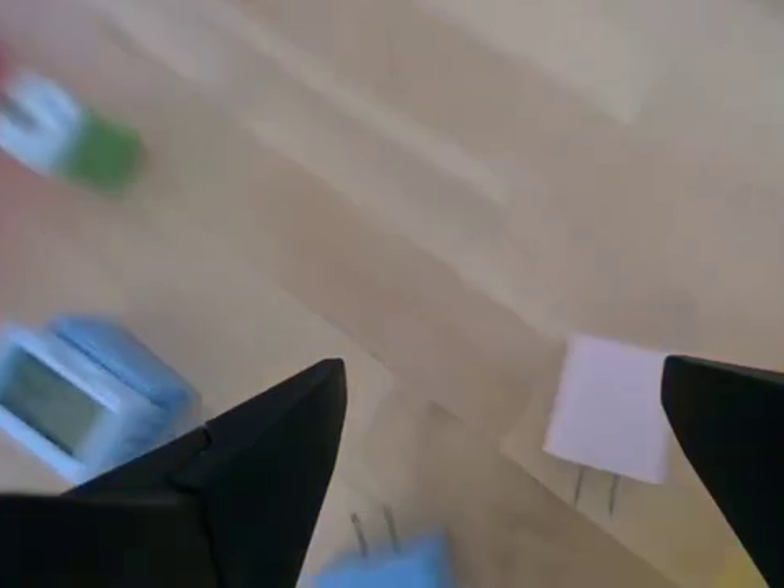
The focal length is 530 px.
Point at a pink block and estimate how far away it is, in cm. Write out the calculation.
Location: (610, 407)
Edges: (602, 469), (631, 346)
Apparent span = √((631 − 602)² + (469 − 346)²) = 126 px
Actual span ≈ 4.2 cm
Distance from the camera = focal length × actual span / apparent span = 530 × 4.2 / 126 = 17.7 cm
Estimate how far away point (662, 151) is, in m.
0.214
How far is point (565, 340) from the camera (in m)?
0.210
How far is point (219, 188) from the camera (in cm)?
24.5
